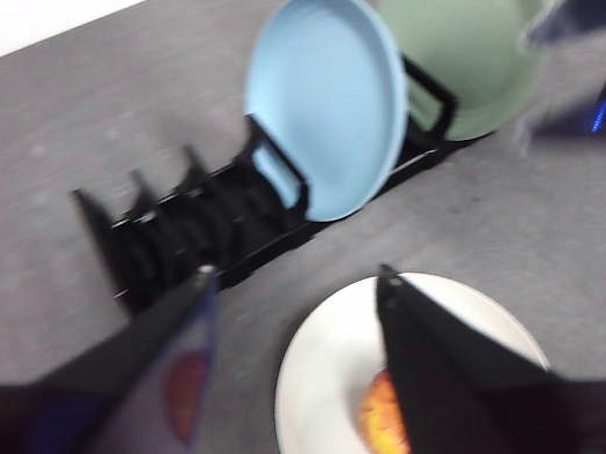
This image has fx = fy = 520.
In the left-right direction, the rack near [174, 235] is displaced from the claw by eleven centimetres left.
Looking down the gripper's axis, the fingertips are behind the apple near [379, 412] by fifteen centimetres.
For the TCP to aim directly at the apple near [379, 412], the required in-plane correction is five centimetres right and nineteen centimetres down.
